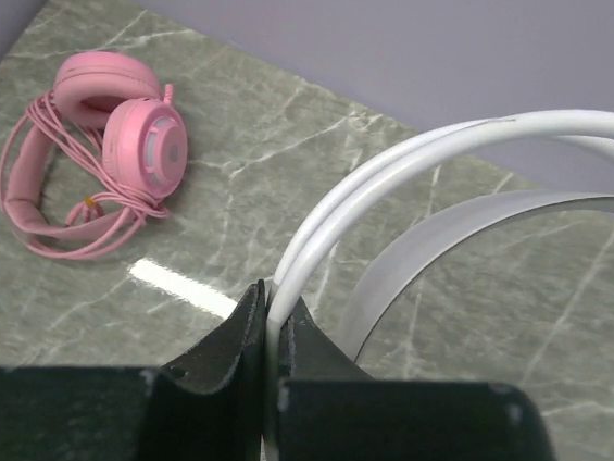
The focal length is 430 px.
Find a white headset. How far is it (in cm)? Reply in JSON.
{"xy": [505, 128], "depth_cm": 10.5}
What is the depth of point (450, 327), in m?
0.48
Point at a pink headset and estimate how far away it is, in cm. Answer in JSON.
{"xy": [102, 89], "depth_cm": 40.7}
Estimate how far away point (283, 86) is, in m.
0.53
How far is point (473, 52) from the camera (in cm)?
40.2
